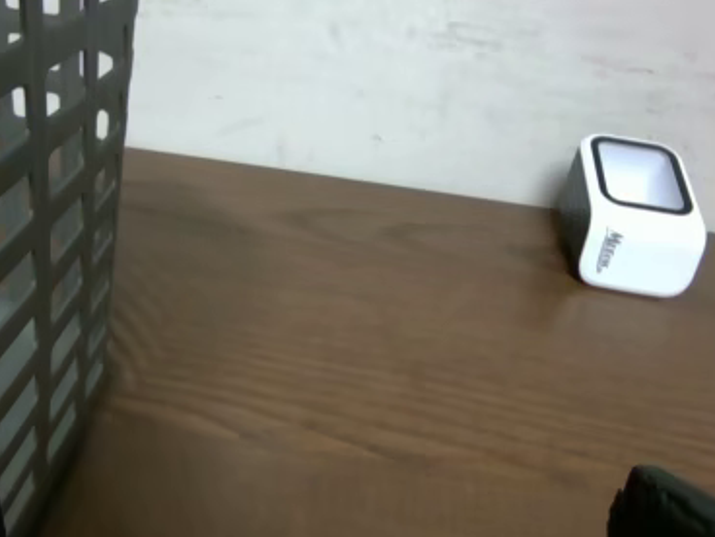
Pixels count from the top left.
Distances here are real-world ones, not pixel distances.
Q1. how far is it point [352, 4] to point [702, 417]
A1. 41.2 centimetres

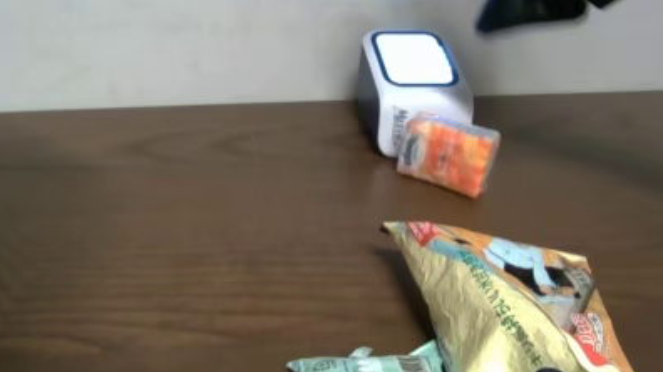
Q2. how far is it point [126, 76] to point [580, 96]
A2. 53.7 centimetres

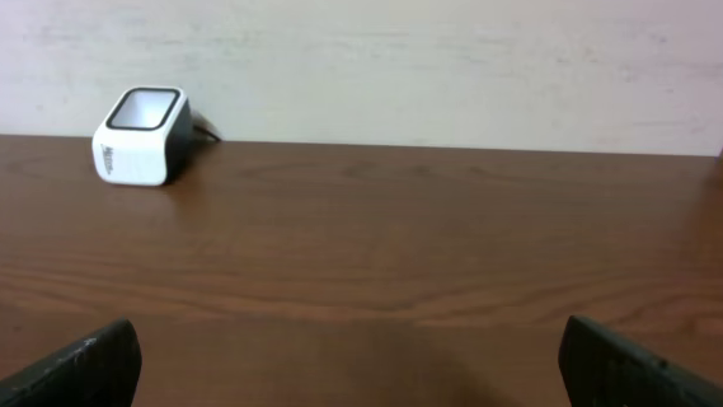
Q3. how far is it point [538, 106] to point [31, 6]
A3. 68.0 centimetres

